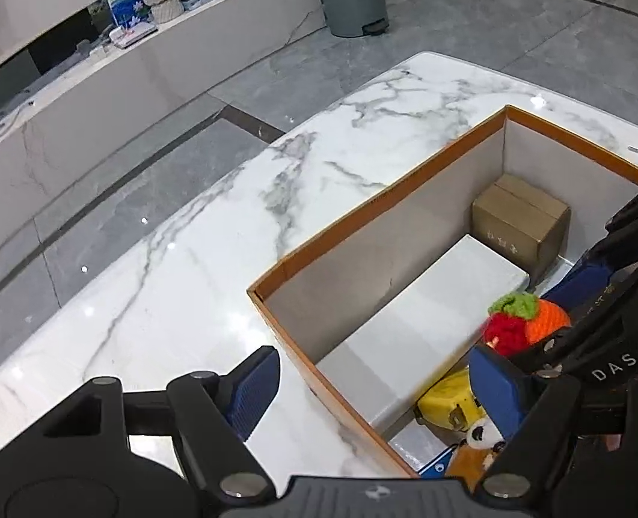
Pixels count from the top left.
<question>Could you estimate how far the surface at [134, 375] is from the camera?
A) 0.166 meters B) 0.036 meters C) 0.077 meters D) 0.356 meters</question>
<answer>D</answer>
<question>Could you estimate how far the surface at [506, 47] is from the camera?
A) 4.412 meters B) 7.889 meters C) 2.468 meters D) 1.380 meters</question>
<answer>D</answer>
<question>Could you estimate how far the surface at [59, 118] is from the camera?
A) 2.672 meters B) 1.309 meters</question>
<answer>B</answer>
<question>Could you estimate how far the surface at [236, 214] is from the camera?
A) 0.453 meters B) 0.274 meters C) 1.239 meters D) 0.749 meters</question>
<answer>A</answer>
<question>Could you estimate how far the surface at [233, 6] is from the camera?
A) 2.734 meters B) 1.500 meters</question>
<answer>B</answer>
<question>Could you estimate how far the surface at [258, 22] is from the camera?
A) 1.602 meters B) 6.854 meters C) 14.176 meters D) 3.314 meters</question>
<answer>A</answer>
